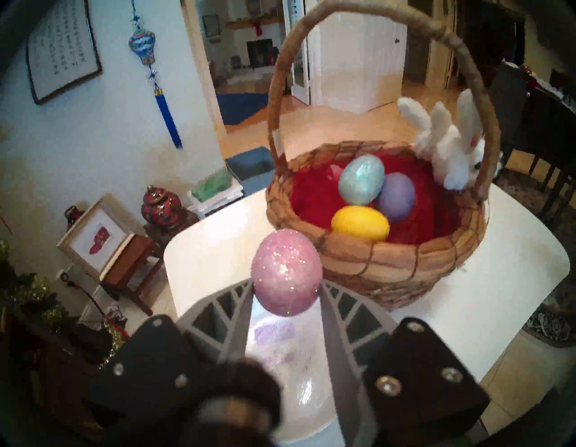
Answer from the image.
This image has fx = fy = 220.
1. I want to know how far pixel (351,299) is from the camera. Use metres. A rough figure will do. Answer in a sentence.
Pixel (351,299) has a depth from the camera of 0.10 m.
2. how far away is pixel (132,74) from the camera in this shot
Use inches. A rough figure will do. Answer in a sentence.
The z-distance from the camera to pixel (132,74) is 36 in.
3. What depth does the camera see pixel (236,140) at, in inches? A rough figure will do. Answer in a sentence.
Relative to the camera, pixel (236,140) sits at a depth of 105 in.
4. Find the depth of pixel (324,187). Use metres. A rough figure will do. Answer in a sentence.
Looking through the camera, pixel (324,187) is about 0.31 m away.
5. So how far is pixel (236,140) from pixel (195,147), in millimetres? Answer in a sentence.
The estimated distance from pixel (195,147) to pixel (236,140) is 1453 mm.
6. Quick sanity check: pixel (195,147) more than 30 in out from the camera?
Yes.
